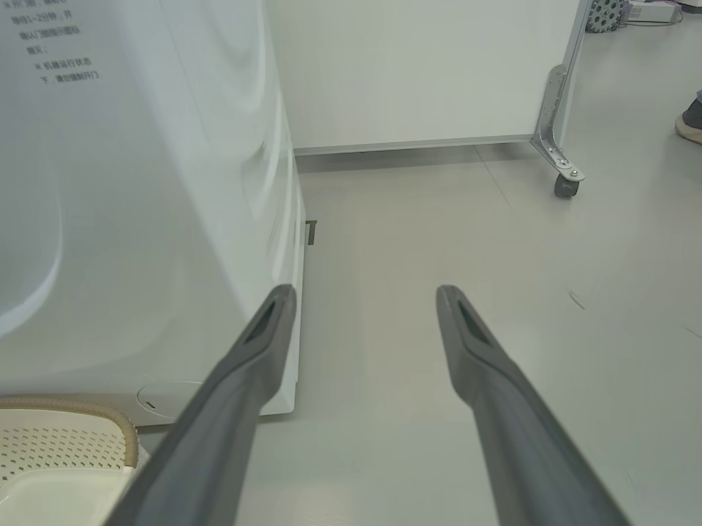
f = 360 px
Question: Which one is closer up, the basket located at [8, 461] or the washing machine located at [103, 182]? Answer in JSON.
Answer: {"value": "washing machine"}

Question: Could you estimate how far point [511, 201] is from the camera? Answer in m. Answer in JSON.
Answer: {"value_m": 0.798}

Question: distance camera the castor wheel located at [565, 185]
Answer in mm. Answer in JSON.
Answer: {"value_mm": 768}

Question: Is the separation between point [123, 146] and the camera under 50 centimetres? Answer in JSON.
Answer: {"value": true}

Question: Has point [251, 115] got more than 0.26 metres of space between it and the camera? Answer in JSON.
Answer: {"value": true}

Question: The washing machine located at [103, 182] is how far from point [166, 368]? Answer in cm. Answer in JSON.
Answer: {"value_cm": 20.8}

